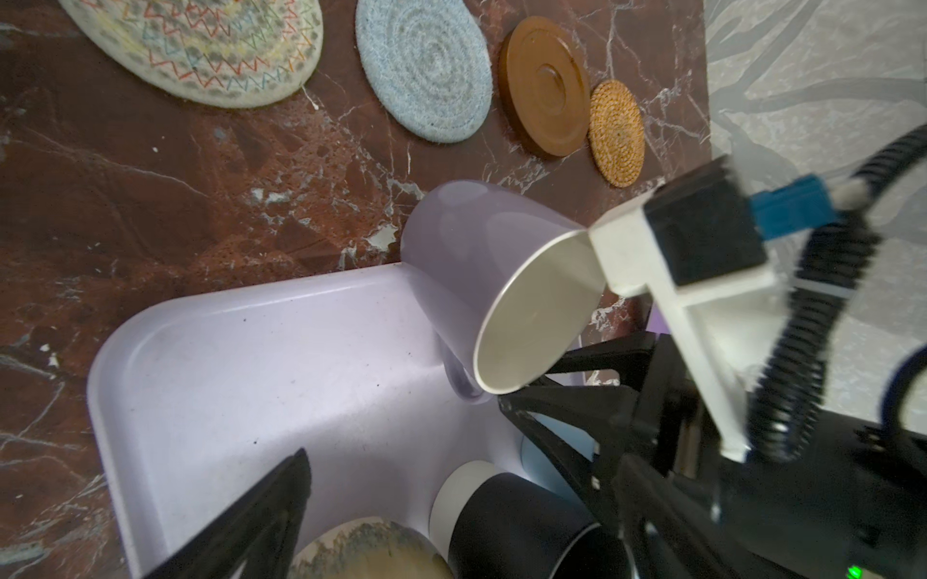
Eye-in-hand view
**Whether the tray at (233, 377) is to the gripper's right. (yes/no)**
No

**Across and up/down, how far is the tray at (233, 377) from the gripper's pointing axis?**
Move 4.5in to the left and 0.9in down.

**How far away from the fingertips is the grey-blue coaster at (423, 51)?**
Looks like 9.4in.

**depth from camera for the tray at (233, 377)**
Looks like 6.4in.

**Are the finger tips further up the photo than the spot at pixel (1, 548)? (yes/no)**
Yes.

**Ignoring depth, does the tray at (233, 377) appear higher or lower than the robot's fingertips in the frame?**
In the frame, the tray at (233, 377) appears higher than the robot's fingertips.

